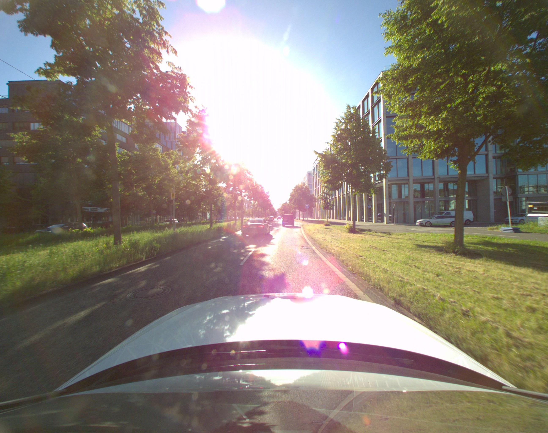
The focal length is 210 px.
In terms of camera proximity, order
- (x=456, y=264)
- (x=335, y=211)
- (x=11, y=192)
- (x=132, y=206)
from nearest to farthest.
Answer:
(x=456, y=264), (x=11, y=192), (x=132, y=206), (x=335, y=211)

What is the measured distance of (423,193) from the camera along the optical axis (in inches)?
1419

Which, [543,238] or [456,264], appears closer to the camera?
[456,264]

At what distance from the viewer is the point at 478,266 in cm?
505

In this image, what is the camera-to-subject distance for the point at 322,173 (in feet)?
61.7

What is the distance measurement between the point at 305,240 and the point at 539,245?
9.71 m

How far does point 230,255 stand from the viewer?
26.5 feet

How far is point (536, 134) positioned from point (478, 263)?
4012 millimetres

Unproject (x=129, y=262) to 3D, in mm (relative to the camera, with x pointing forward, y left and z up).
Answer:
(6099, 4424, -1379)

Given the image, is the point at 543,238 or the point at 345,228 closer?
the point at 543,238

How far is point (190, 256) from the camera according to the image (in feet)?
25.6

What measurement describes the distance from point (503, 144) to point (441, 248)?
3782 millimetres

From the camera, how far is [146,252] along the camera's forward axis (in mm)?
7061

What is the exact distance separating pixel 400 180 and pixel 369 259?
33175mm

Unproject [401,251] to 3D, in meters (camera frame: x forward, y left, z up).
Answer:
(7.66, -4.61, -1.32)

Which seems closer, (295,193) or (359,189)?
(359,189)

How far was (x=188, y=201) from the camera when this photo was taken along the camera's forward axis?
37.1m

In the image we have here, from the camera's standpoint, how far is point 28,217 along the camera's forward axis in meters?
42.9

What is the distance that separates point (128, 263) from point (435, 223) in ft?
99.9

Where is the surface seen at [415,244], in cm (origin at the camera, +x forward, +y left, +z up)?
(938, -631, -131)

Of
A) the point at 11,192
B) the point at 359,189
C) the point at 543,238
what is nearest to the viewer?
the point at 543,238

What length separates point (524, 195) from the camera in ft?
103

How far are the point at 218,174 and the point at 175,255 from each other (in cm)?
802
